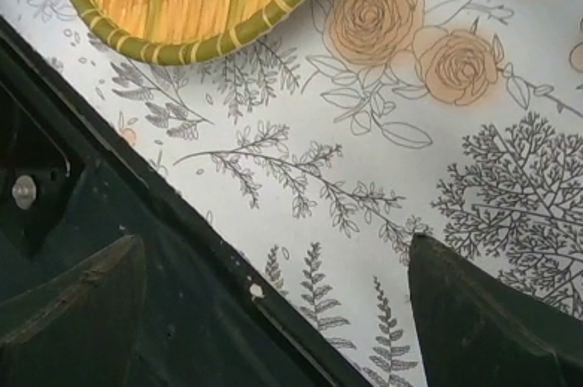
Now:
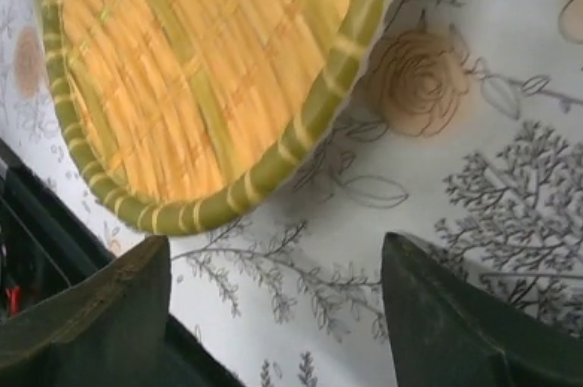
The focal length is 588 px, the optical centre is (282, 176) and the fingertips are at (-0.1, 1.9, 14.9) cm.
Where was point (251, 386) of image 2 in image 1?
[255, 263]
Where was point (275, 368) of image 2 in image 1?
[283, 251]
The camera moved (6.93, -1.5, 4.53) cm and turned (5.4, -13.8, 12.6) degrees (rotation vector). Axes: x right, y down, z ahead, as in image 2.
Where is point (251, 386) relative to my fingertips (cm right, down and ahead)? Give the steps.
In image 1: (255, 263)
Lens distortion: small
With the camera's turn undone = (255, 263) rotated by (-5.4, 13.8, -12.6) degrees = (425, 311)
Parallax in x = 425 - 251 = 174 px
Pixels from centre = 425 - 282 = 143 px
Depth = (focal length × move right - pixels from centre × move ahead) / parallax = (588 × 6.93 - 143 × 4.53) / 174 = (4074.84 - 647.79) / 174 = 3427.05 / 174 = 19.7 cm
Right of the camera = (x - centre x) × depth / focal length = (251 - 282) × 19.7 / 588 = -1.0 cm
Down from the camera = (y - centre y) × depth / focal length = (386 - 176) × 19.7 / 588 = 7.0 cm
Offset = (right, down, depth) - fingertips = (-1.0, 7.0, 19.7) - (-0.1, 1.9, 14.9) = (-0.9, 5.1, 4.8) cm
Between the fingers? no
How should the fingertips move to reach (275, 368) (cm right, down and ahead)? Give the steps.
In image 1: (283, 251)
Lens distortion: small
With the camera's turn undone = (283, 251) rotated by (-5.4, 13.8, -12.6) degrees = (451, 293)
Parallax in x = 451 - 275 = 176 px
Pixels from centre = 451 - 282 = 169 px
Depth = (focal length × move right - pixels from centre × move ahead) / parallax = (588 × 6.93 - 169 × 4.53) / 176 = (4074.84 - 765.57) / 176 = 3309.27 / 176 = 18.8 cm
Right of the camera = (x - centre x) × depth / focal length = (275 - 282) × 18.8 / 588 = -0.2 cm
Down from the camera = (y - centre y) × depth / focal length = (368 - 176) × 18.8 / 588 = 6.1 cm
Offset = (right, down, depth) - fingertips = (-0.2, 6.1, 18.8) - (-0.1, 1.9, 14.9) = (-0.1, 4.2, 3.9) cm
Between the fingers? no
